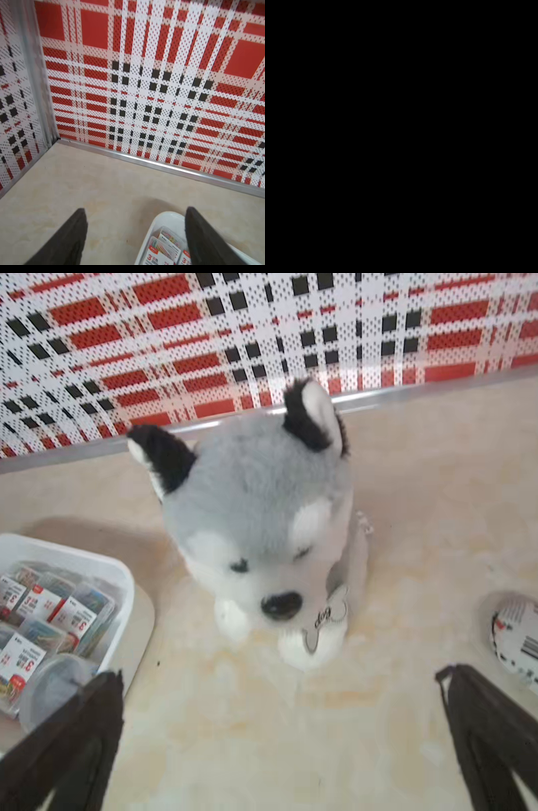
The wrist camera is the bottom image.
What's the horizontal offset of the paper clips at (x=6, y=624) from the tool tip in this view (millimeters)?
About 298 mm left.
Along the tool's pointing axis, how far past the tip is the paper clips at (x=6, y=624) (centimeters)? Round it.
That'd be 20 cm.
